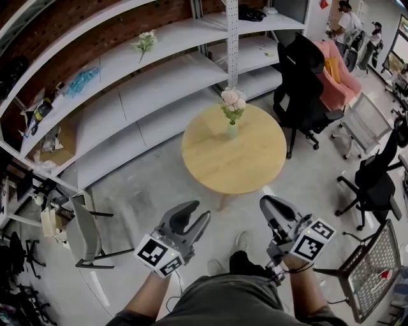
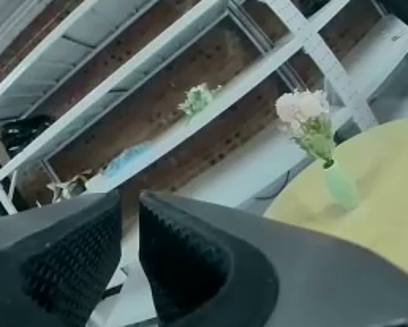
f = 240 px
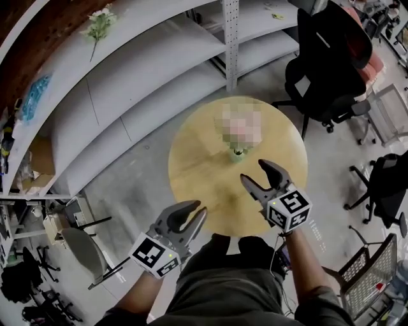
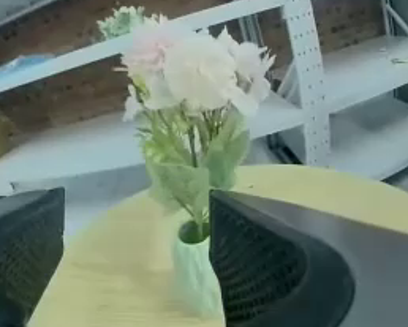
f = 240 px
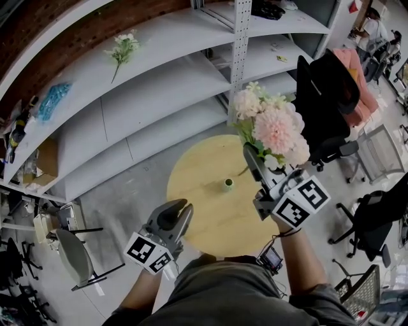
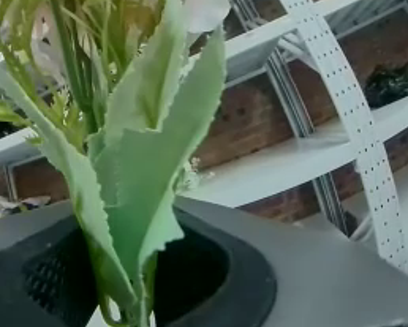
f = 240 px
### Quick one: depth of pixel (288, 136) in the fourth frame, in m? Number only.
1.52

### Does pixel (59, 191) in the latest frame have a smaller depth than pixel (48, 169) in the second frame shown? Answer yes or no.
Yes.

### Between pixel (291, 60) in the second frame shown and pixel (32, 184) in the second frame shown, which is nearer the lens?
pixel (291, 60) in the second frame shown

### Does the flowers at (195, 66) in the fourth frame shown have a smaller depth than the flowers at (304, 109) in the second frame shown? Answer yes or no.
Yes.

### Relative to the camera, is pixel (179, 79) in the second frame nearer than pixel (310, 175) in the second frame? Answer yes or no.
No.

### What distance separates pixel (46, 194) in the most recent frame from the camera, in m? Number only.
1.52

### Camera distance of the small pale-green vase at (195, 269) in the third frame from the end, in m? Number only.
0.21

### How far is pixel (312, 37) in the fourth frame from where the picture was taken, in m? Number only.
0.73

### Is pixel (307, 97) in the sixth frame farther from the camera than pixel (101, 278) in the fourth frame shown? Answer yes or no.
Yes.

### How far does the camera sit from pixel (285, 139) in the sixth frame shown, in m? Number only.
1.35

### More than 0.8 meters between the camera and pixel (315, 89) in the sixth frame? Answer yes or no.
Yes.

